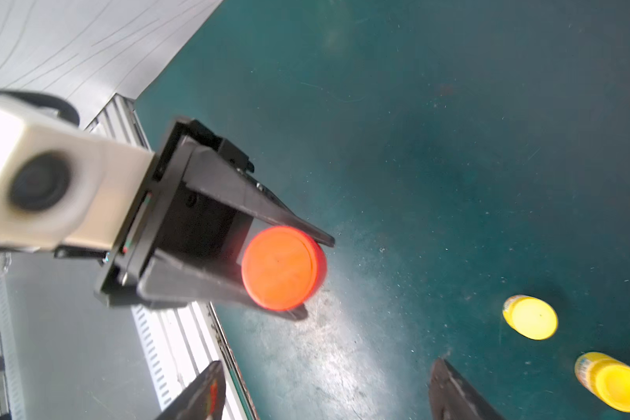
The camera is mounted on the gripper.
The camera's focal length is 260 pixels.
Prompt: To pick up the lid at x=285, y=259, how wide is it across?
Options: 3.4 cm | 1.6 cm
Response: 3.4 cm

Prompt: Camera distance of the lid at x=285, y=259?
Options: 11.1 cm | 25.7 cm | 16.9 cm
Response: 11.1 cm

